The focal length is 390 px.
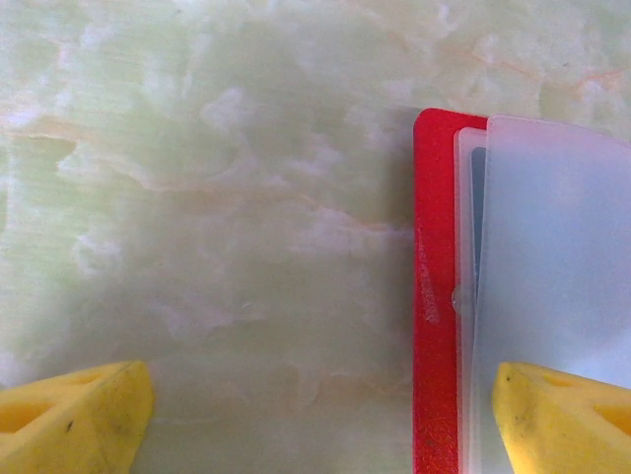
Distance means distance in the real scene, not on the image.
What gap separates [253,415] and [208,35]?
11.0 centimetres

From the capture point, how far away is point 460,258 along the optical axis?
10.6cm

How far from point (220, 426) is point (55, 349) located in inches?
1.75

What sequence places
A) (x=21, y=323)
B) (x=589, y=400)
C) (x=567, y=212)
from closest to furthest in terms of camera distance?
(x=589, y=400) → (x=21, y=323) → (x=567, y=212)

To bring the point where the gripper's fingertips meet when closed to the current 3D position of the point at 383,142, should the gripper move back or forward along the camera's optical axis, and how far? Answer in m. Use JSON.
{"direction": "forward", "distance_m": 0.024}

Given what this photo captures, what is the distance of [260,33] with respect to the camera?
121mm

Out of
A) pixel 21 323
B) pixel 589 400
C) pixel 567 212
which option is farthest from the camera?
pixel 567 212

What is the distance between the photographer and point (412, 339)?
0.107m

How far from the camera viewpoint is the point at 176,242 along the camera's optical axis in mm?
103

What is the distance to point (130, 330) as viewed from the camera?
9.7cm

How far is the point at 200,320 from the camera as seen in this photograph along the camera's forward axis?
10.0 cm

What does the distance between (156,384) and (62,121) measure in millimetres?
75

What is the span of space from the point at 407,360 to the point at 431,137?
0.064 metres

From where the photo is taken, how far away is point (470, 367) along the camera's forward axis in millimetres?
100

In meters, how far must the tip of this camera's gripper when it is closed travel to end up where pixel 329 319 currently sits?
0.013

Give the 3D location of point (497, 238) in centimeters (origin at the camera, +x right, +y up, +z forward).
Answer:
(5.2, -0.1, 11.0)

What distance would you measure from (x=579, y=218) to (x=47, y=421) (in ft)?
0.450

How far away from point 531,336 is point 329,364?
0.056 m

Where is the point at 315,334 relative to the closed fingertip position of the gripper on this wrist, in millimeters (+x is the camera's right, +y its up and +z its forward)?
(-1, 4, 9)

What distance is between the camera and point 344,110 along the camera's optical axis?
119 mm

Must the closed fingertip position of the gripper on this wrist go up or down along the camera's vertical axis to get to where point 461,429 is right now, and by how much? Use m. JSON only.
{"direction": "down", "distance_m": 0.019}

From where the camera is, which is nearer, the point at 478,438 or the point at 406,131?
the point at 478,438

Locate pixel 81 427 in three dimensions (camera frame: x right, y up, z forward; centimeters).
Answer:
(-4.2, -3.4, 6.9)

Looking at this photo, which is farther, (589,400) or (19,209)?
(19,209)

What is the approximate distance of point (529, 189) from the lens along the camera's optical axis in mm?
114

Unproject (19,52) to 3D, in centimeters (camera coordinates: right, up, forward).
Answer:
(-8.3, 5.2, 10.8)
